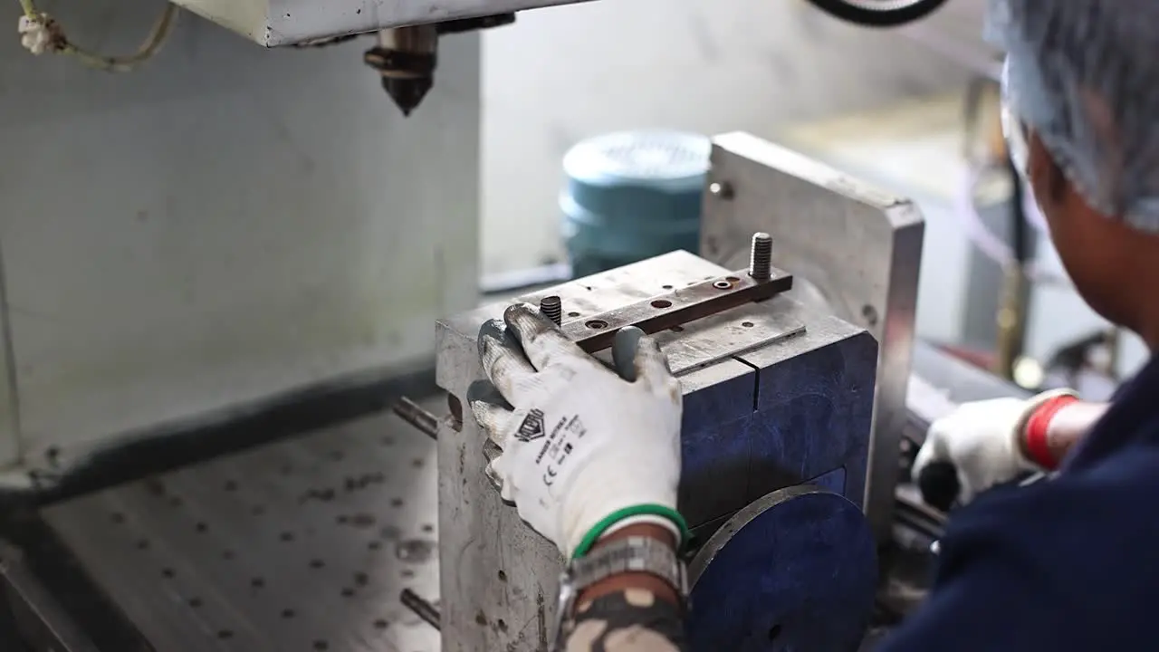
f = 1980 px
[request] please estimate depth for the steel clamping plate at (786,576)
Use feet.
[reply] 4.5 ft.
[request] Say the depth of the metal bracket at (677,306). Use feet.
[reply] 4.6 ft.
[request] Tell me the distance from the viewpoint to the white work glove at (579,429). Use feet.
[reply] 4.3 ft.
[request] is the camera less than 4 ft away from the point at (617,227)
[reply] No.
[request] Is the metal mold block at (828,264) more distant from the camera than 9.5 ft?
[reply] No.
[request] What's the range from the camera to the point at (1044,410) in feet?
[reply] 5.3 ft.
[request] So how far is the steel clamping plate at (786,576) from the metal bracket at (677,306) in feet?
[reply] 0.7 ft.
